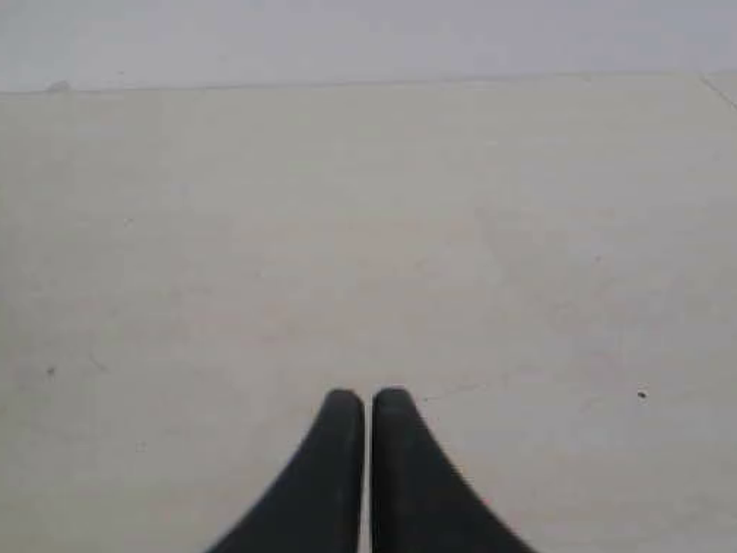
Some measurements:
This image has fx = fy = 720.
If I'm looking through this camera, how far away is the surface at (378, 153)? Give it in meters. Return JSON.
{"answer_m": 0.542}
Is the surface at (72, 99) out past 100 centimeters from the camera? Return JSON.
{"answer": false}
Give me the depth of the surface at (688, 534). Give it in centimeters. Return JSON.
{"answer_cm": 28.8}
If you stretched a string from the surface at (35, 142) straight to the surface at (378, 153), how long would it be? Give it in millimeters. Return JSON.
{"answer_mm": 267}
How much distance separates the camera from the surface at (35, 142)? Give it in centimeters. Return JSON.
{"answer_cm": 56.3}
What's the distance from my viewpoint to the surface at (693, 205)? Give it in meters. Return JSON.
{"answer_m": 0.479}
